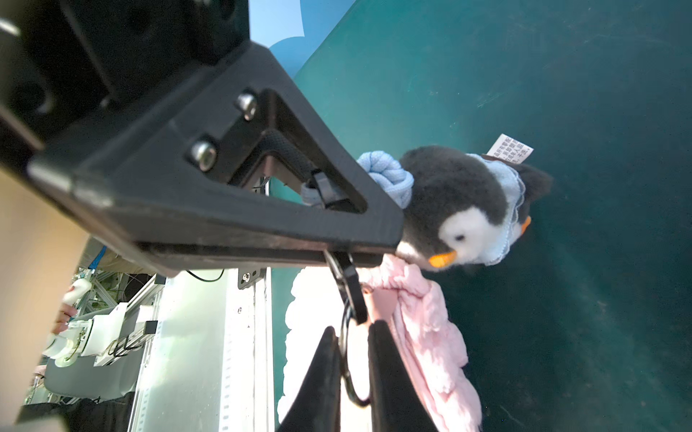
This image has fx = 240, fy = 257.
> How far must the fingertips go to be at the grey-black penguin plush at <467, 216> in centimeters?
7.0
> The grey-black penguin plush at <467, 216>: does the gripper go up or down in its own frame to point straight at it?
up
